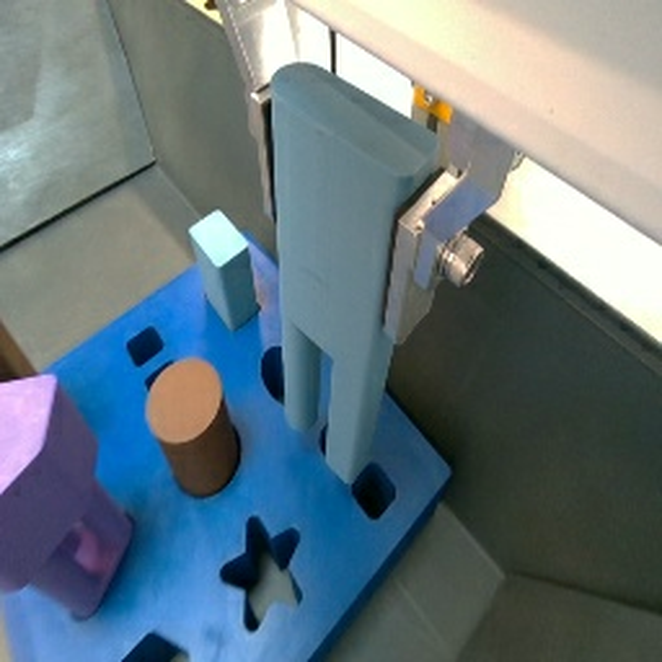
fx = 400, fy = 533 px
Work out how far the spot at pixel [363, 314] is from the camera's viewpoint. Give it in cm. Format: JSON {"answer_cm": 14.3}
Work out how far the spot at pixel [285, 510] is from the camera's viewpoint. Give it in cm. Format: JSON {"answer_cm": 23.8}
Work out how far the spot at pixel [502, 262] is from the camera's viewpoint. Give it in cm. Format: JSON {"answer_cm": 21.6}
